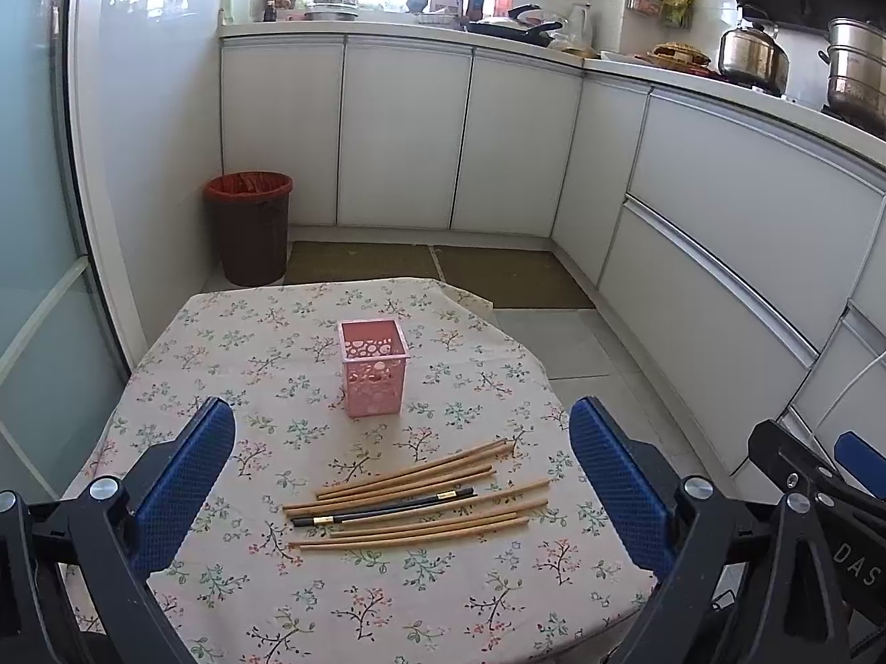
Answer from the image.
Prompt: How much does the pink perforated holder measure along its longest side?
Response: 119 mm

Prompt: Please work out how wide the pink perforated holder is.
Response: 73 mm

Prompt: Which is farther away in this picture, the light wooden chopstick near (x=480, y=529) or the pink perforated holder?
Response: the pink perforated holder

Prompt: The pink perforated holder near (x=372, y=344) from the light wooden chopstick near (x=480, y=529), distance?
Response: 266 mm

